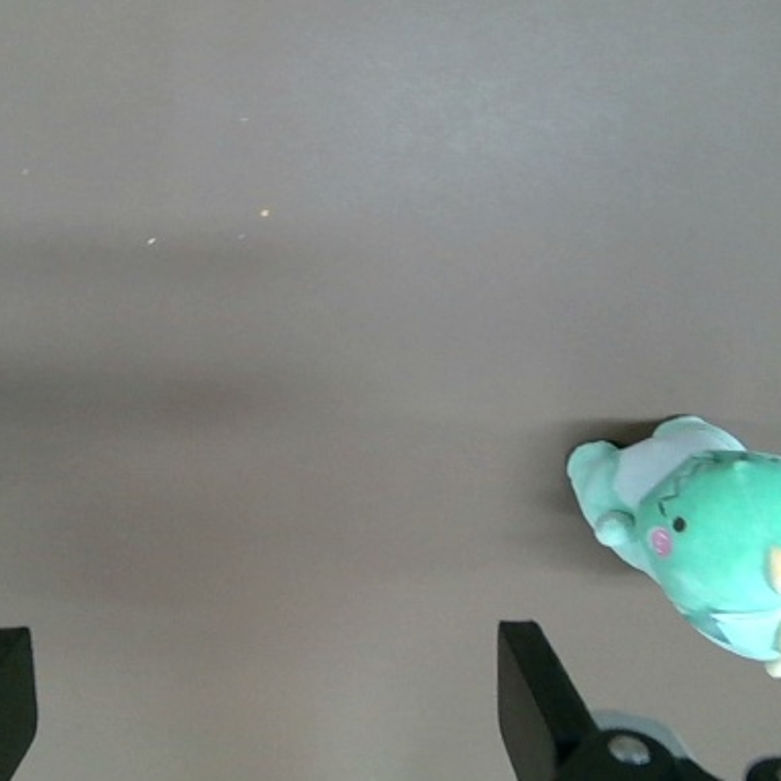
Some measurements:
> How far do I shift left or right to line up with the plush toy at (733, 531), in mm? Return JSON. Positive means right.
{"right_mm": 228}
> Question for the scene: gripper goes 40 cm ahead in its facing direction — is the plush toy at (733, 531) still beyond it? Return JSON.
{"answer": false}
